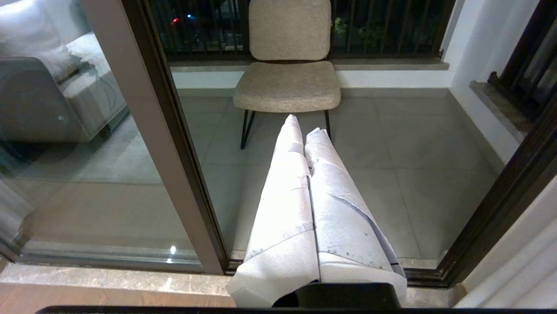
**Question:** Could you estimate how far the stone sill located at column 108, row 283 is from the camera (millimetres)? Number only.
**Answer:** 1202

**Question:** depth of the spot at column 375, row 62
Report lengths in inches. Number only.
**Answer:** 81.7

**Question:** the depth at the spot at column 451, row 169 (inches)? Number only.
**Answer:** 64.2

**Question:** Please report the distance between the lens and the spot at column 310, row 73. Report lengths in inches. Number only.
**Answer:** 69.7

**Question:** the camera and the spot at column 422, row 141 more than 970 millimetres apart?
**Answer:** yes

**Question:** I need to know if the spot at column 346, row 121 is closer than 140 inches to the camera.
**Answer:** yes

